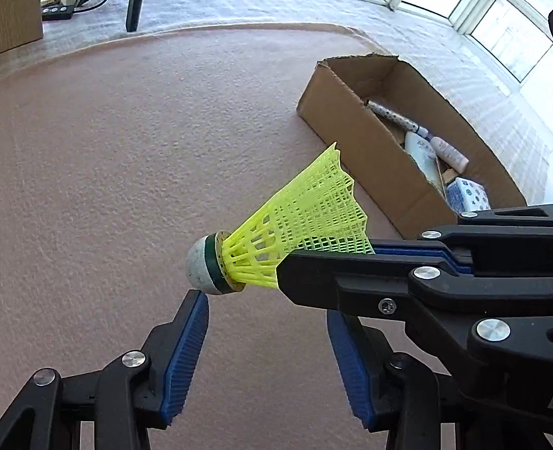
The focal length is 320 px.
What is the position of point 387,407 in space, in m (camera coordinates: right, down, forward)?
(0.028, 0.045, 0.066)

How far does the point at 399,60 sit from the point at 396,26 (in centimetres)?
50.5

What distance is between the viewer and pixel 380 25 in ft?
2.170

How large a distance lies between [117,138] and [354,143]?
0.217 meters

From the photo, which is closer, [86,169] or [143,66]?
[86,169]

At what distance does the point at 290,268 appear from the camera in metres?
0.096

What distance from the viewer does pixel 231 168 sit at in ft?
0.859

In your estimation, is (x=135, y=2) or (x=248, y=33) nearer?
(x=135, y=2)

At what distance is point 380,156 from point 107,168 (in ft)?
0.772

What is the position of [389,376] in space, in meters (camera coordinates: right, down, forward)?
(0.030, 0.040, 0.074)

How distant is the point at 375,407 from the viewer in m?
0.066

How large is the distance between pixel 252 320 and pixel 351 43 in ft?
1.691

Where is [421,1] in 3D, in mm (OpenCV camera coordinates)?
(606, -907, 958)

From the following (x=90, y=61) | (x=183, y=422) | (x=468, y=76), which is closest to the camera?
(x=183, y=422)

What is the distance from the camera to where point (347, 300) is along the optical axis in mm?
83

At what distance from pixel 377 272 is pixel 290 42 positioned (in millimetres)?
444

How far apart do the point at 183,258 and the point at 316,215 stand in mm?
133

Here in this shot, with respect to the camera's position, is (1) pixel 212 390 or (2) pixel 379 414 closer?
(2) pixel 379 414

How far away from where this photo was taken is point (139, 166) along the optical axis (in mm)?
233

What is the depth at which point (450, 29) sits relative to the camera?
1153mm

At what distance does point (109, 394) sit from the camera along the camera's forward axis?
61 mm

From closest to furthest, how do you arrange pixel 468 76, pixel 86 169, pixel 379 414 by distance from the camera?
pixel 379 414
pixel 86 169
pixel 468 76

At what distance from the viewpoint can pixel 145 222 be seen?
213mm
